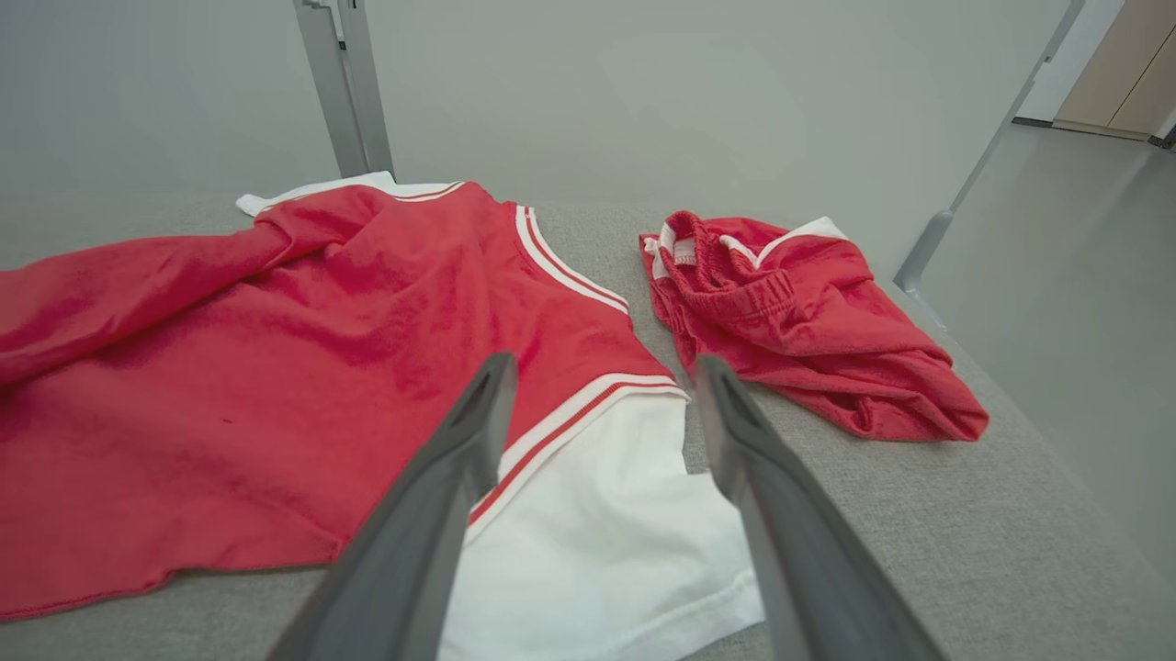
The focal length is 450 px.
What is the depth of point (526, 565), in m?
0.158
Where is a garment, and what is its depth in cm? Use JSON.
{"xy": [769, 299], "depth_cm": 21.2}
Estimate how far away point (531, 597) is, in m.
0.149
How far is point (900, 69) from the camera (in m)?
0.629
